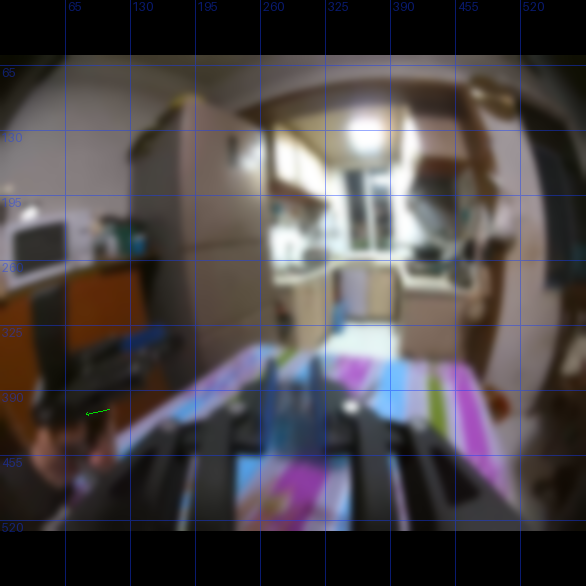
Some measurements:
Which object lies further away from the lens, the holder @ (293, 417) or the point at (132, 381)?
The holder @ (293, 417).

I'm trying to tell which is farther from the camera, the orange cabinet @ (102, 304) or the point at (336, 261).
The point at (336, 261).

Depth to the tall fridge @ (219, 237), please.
About 34.6 inches.

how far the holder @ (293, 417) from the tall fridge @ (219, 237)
About 30.1 inches.

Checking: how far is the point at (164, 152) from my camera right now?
About 27.6 inches.

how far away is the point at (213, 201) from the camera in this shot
About 32.2 inches.

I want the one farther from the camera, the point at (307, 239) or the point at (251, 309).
The point at (307, 239).

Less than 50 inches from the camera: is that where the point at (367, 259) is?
No.

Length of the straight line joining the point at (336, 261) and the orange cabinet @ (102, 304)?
About 110.6 inches.

